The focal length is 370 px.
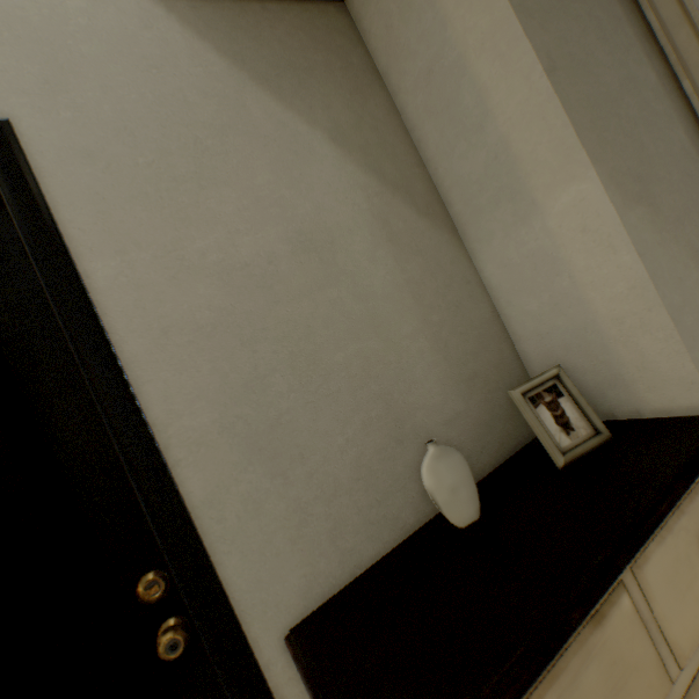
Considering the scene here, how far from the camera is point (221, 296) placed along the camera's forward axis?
872mm

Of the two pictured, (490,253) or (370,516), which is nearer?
(370,516)

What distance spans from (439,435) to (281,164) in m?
0.85

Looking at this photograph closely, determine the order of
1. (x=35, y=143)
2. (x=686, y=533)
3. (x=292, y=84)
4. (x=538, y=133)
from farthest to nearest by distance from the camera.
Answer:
1. (x=292, y=84)
2. (x=538, y=133)
3. (x=35, y=143)
4. (x=686, y=533)

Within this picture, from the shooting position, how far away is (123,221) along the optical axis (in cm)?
83

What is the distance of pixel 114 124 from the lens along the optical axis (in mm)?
871

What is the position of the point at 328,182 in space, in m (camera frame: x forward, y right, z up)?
(1.06, -0.06, 0.47)

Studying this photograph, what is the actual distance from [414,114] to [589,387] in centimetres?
98

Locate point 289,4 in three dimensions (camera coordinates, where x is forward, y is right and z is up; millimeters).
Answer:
(1153, -184, 1055)

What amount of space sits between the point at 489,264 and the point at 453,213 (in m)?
0.20

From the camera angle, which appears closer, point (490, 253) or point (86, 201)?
point (86, 201)

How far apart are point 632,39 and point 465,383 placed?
1071 mm

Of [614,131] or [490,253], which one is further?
[490,253]

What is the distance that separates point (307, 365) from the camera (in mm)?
911

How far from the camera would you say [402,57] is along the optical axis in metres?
1.14

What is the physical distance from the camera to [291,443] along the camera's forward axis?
854 mm

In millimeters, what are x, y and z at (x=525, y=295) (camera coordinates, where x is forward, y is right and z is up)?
(1083, 516, 158)

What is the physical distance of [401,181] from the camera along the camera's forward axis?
3.81 ft

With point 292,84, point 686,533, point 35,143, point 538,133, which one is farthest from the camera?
point 292,84

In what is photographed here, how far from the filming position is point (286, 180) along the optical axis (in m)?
1.01

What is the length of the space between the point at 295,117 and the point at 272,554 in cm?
113

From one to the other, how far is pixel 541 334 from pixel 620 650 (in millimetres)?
759

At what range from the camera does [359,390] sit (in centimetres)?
95
